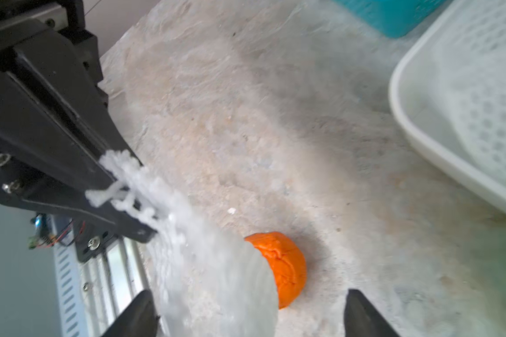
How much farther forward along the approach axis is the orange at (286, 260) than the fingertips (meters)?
Approximately 0.114 m.
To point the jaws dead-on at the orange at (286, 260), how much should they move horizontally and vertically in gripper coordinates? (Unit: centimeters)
Shift 3.2 cm right and 10.9 cm down.
